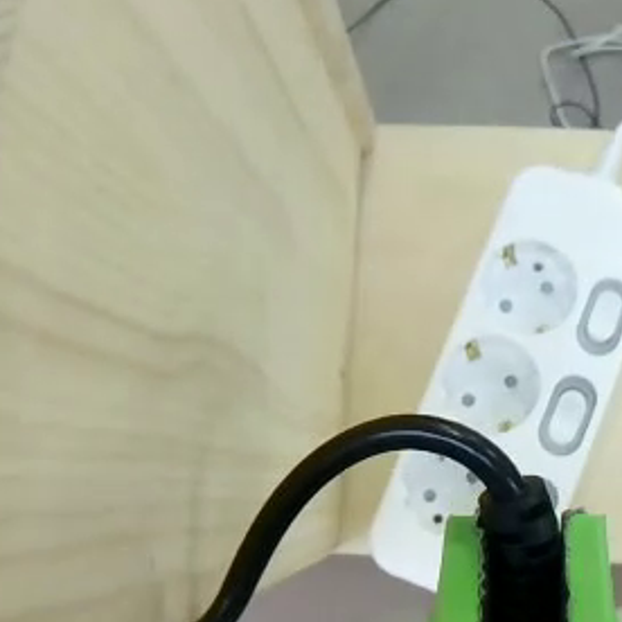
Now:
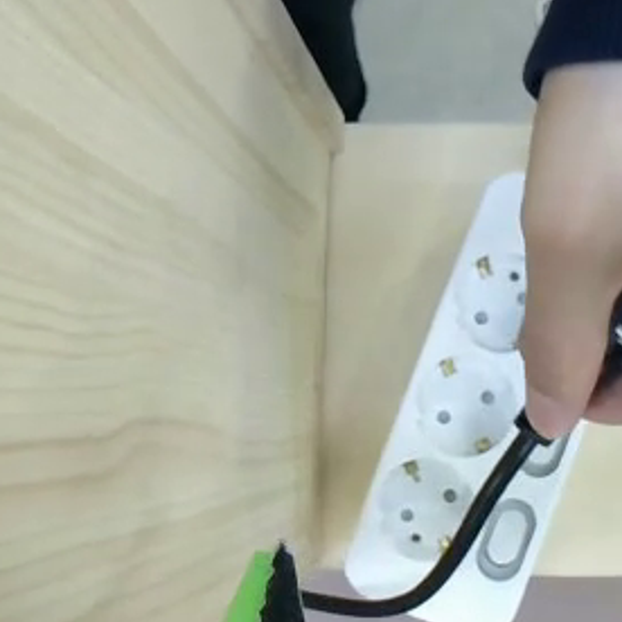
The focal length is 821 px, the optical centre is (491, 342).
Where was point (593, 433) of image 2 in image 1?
[612, 422]
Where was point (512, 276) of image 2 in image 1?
[536, 266]
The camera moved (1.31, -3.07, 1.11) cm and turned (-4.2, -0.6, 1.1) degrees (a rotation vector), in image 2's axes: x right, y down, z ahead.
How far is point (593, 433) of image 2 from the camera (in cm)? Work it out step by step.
In image 1: (612, 422)
Lens distortion: small
With the camera's turn undone = (612, 422) rotated by (4.2, 0.6, -1.1) degrees = (621, 359)
Parallax in y = 359 - 433 = -74 px
Pixels from centre = 359 - 342 = 17 px
Depth = (focal length * move down - pixels from centre * move ahead) / parallax = (821 * (-3.07) - 17 * 1.11) / (-74) = (-2520.47 - 18.87) / (-74) = -2539.34 / (-74) = 34.3 cm
